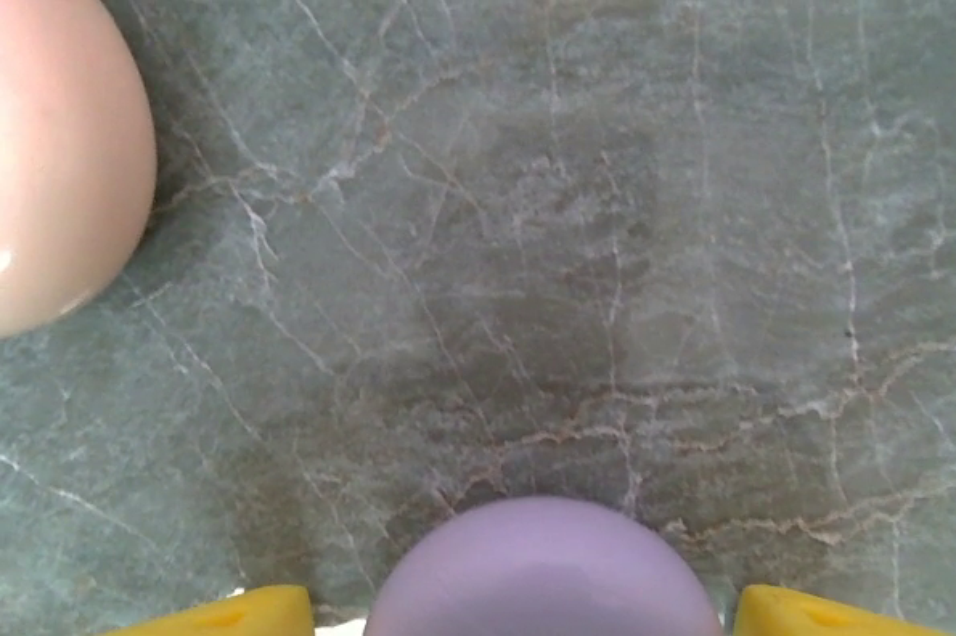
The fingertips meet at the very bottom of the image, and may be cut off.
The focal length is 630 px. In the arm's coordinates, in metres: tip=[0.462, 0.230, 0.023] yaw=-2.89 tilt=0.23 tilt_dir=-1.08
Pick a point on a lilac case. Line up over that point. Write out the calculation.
Lilac case: pixel (539, 631)
Where the gripper would land: (523, 613)
Error right in the picture ≈ 0.003 m
Error up in the picture ≈ 0.011 m, after correcting for the viewing angle (in raw pixels, the point is below the landing spot)
Picture right, in the arm's axes = (cos(yaw), sin(yaw)) = (cos(-2.89), sin(-2.89)) = (-0.969, -0.249)
Picture up, in the arm's axes = (-sin(yaw), cos(yaw)) = (0.249, -0.969)
Move = error right × picture right + error up × picture up = 0.003 × (-0.969, -0.249) + 0.011 × (0.249, -0.969) = (0.000, -0.011) m
Goal = tip + move = (0.462, 0.230) + (0.000, -0.011) = (0.462, 0.219) m
Length of the move = √(0.000² + (-0.011)²) = 0.011 m
Lined up already (within 0.02 m)? 0.011 < 0.02, so yes
